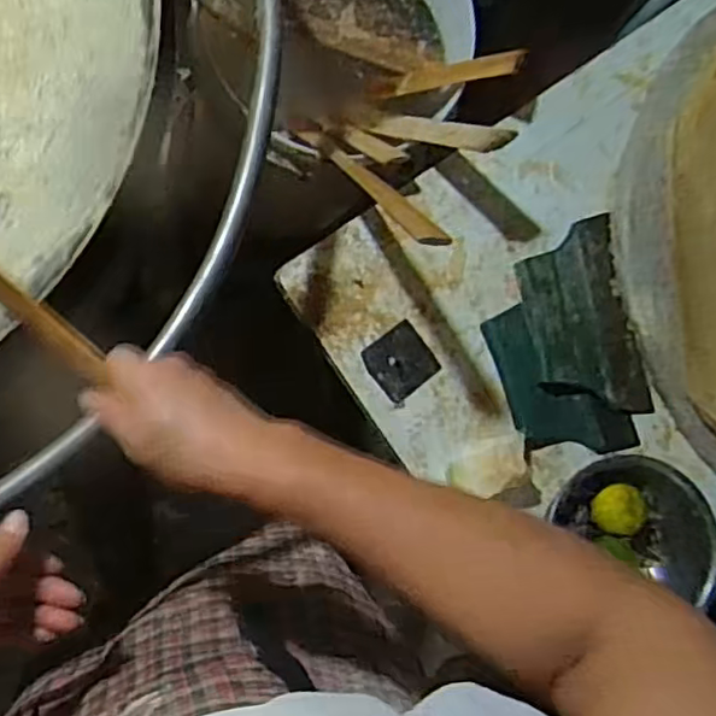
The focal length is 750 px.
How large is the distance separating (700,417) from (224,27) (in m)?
0.615

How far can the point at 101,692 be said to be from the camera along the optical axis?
53.4 centimetres

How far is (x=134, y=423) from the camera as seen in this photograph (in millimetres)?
429

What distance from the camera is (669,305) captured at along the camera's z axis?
776 millimetres

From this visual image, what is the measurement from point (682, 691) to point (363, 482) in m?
0.170

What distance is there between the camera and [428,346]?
2.464 feet

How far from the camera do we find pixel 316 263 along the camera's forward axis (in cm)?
71.3

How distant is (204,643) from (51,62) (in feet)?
1.467

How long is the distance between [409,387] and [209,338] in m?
0.473

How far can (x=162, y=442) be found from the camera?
0.421 meters

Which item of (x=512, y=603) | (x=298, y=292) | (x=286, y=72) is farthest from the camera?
(x=286, y=72)

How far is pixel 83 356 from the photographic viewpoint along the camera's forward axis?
0.448 m

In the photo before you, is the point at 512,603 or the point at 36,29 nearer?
the point at 512,603

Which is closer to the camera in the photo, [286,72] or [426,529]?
[426,529]

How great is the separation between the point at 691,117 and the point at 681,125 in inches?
0.44

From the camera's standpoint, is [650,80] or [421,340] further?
[650,80]

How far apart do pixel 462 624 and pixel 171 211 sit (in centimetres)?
64.3

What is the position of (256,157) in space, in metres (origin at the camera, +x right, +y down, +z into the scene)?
(-0.078, -0.147, 0.556)

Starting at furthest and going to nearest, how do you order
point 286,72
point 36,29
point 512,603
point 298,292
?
point 286,72, point 298,292, point 36,29, point 512,603

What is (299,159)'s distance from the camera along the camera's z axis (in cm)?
76.4

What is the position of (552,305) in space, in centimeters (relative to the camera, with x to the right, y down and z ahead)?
(18.2, -4.8, 76.9)

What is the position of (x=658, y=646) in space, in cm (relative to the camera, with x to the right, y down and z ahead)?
(12.9, 12.8, 34.5)

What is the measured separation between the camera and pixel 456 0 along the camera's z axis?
0.824 m
